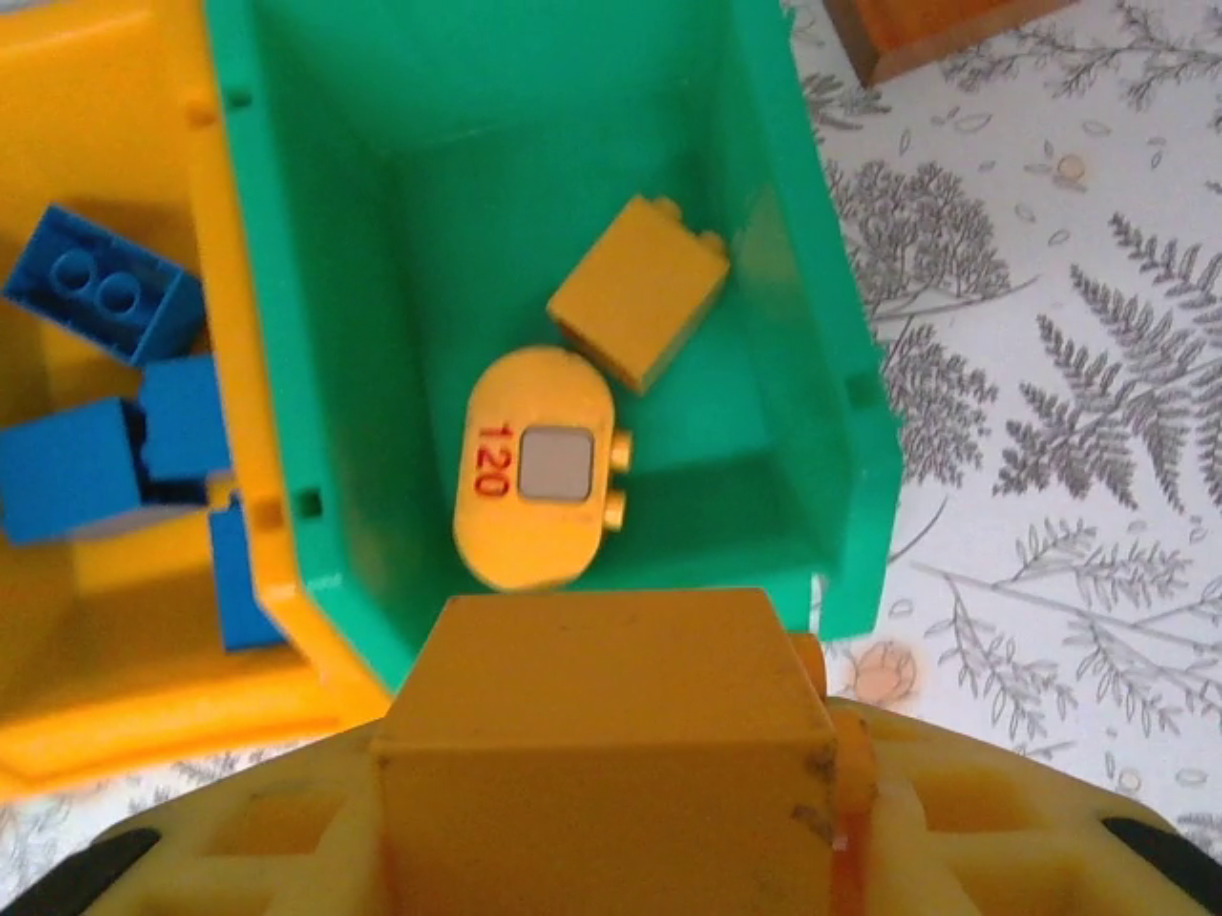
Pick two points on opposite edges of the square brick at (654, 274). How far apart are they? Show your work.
Physical size: about 4.0 cm
Edges: (592, 351), (690, 231)
Size in pixels = sqrt((690 - 592)^2 + (351 - 231)^2) = 155 px
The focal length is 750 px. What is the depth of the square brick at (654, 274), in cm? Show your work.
Depth = focal length * physical size / size in pixels = 750 * 4.0 / 155 = 19.4 cm
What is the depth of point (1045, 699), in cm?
21.3
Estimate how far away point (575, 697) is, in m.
0.063
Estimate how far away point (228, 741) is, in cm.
19.4
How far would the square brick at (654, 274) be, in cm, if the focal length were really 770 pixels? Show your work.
Depth = focal length * physical size / size in pixels = 770 * 4.0 / 155 = 19.9 cm
